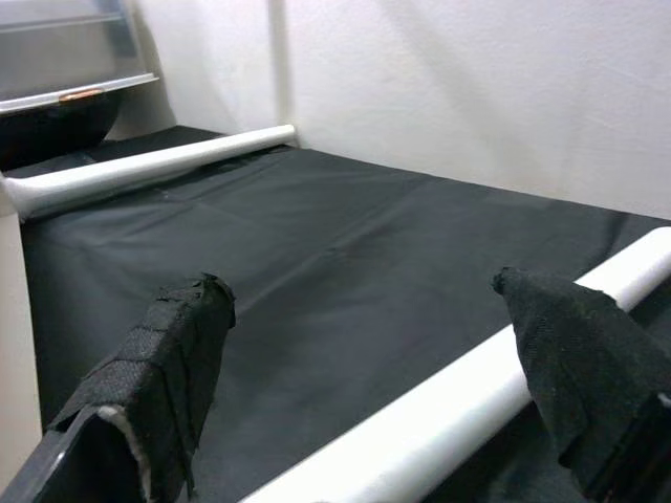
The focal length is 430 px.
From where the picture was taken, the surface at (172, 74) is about 88.0 centimetres away.
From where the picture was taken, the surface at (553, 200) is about 46.4 centimetres away.
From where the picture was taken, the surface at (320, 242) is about 42.7 centimetres away.
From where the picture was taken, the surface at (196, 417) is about 7.8 centimetres away.
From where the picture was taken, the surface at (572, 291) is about 7.9 centimetres away.
